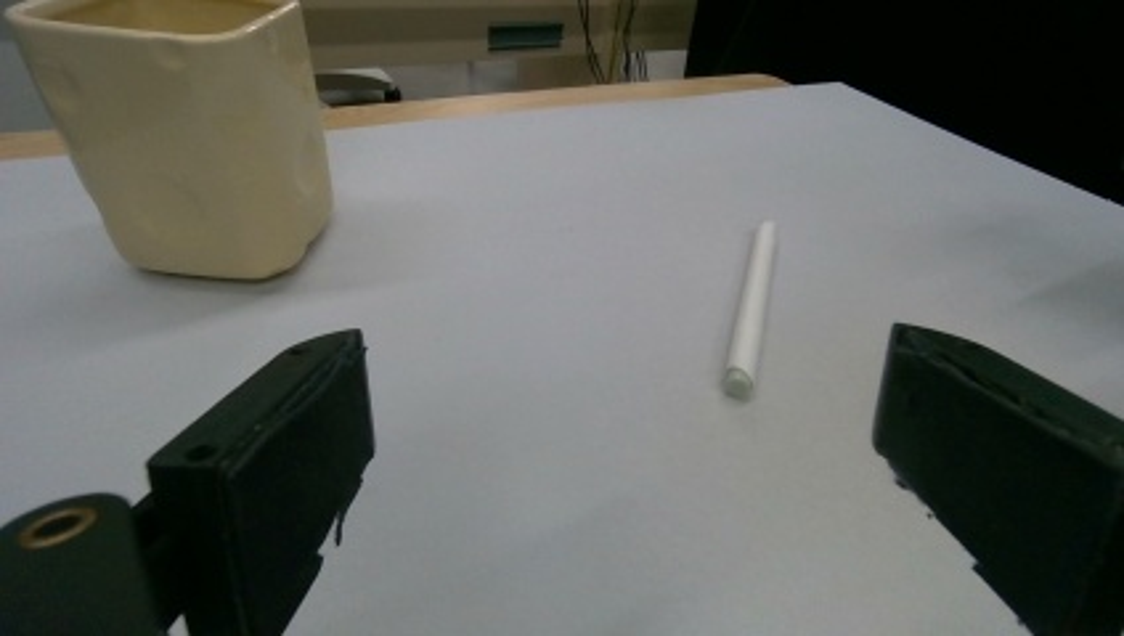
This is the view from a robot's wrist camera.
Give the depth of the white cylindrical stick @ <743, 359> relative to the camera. 25.4 centimeters
